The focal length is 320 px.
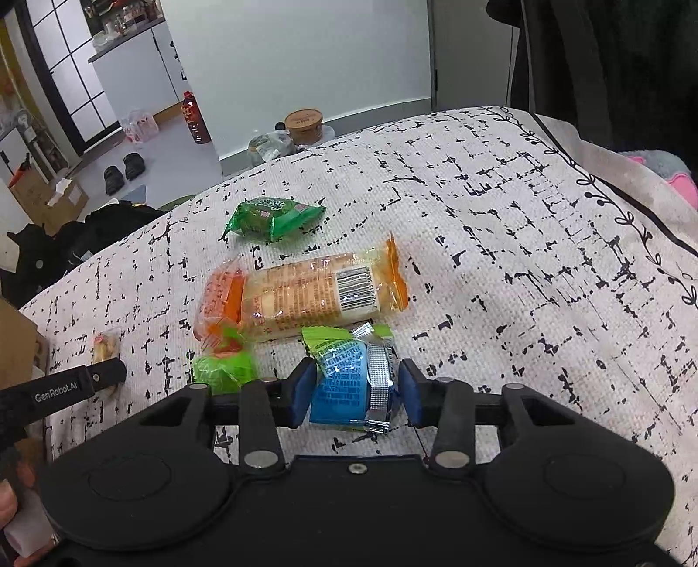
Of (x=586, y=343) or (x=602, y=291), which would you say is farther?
(x=602, y=291)

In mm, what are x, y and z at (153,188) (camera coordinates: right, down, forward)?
(-954, -463, 1256)

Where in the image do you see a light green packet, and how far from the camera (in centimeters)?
[225, 367], 15.4 centimeters

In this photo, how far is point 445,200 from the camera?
217mm

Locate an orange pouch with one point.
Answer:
(220, 301)

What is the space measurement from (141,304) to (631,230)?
0.384m

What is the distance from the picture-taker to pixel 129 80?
146.6 centimetres

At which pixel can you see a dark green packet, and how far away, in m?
[271,216], 0.211 m

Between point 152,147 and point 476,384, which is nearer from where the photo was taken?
point 476,384

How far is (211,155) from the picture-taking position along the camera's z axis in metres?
1.305

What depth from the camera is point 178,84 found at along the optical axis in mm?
1669

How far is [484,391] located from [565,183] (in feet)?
0.573

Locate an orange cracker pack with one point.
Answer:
(306, 297)

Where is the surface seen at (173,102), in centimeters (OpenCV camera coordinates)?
(-129.4, -129.9, 174.7)

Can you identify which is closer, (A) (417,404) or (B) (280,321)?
(A) (417,404)

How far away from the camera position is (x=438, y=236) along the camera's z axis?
189 millimetres

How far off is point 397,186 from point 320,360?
14.2 cm

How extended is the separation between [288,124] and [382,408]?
1.117 meters

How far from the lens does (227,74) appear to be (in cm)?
91.8

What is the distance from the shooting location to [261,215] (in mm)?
213

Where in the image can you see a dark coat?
[611, 66]

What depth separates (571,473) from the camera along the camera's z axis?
44 mm
